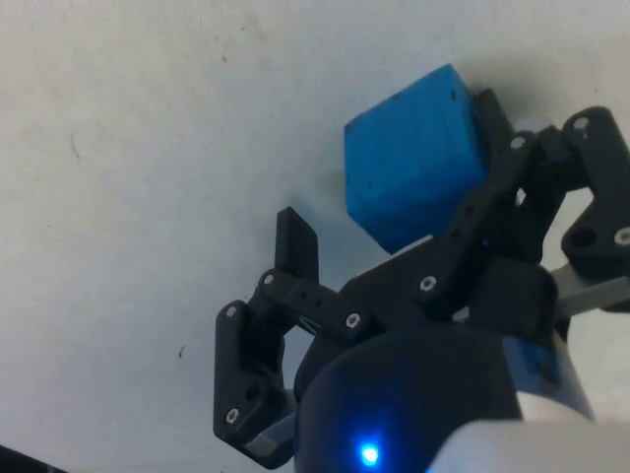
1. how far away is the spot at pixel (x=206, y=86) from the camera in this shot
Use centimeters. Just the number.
23.2
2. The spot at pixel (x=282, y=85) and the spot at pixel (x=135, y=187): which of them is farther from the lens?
spot at pixel (x=135, y=187)
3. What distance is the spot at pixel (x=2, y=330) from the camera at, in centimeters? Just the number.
36.8
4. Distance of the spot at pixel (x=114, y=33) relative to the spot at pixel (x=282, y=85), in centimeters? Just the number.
6.2
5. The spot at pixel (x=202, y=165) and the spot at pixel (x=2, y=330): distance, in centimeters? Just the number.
19.6
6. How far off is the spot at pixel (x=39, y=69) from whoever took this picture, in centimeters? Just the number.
22.8
